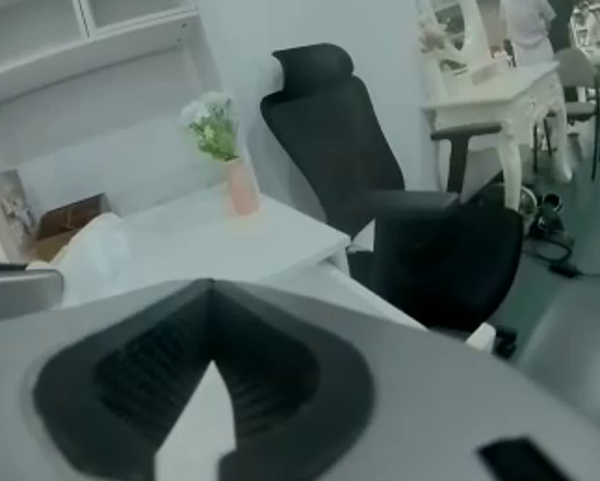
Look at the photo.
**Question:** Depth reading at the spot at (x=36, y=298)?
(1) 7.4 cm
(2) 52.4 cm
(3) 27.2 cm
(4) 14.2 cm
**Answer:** 4

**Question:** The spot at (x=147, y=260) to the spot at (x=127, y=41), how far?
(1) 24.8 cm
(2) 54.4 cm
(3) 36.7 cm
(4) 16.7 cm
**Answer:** 2

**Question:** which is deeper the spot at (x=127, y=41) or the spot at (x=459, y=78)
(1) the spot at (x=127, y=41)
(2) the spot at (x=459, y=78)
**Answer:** 2

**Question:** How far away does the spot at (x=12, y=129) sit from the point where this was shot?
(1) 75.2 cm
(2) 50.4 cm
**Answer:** 2

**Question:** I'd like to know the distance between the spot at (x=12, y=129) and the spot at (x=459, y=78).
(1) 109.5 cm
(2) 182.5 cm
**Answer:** 2

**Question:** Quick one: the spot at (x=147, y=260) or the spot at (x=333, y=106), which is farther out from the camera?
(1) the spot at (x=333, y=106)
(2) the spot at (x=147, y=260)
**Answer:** 1

